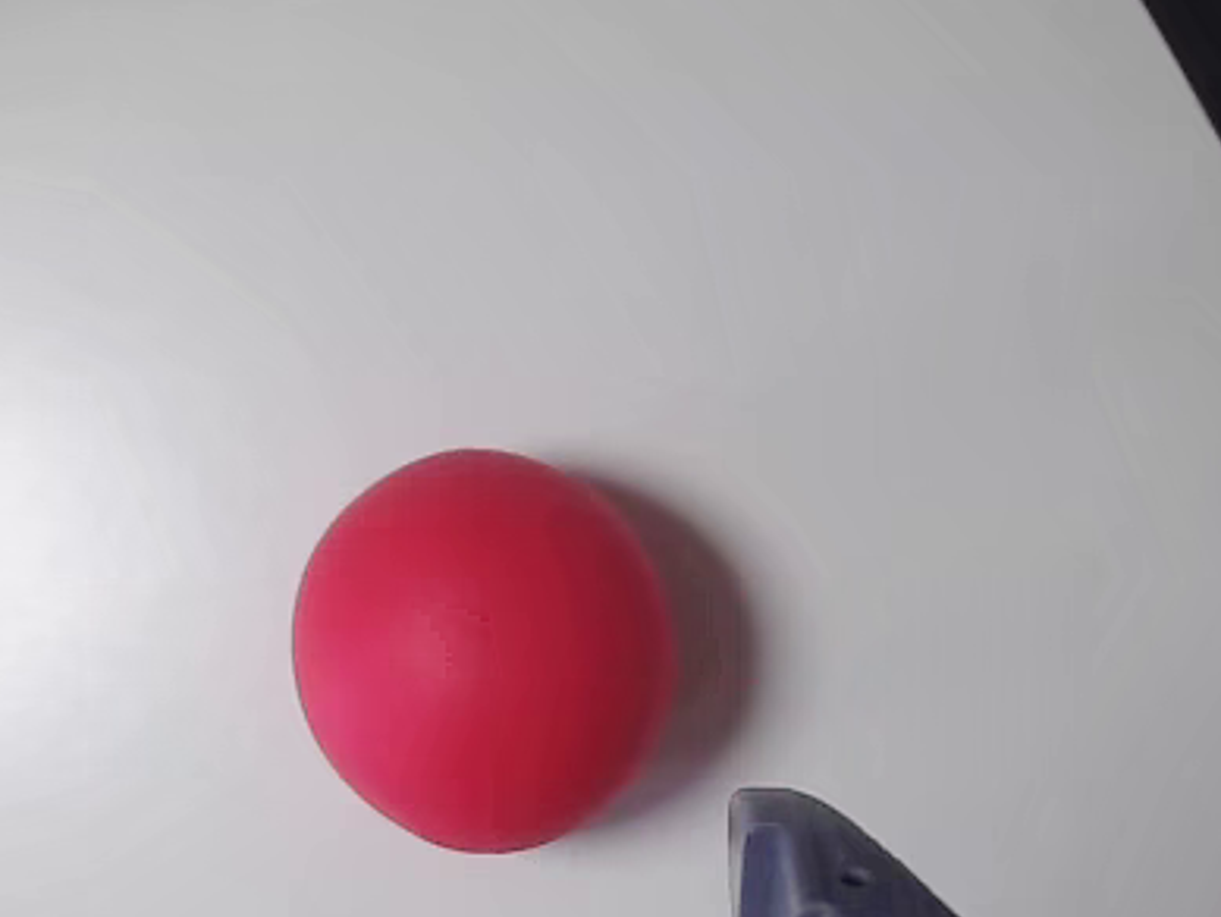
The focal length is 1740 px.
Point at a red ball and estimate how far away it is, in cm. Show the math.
Position in the image: (484, 661)
Edge pixels: (346, 511), (621, 786)
Span in pixels = √((621 − 346)² + (786 − 511)²) = 389 px
True span ≈ 5.9 cm
Distance from the camera = focal length × true span / span in pixels = 1740 × 5.9 / 389 = 26.4 cm
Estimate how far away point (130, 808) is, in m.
0.295
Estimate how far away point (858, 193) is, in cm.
30.9
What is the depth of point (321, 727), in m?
0.255
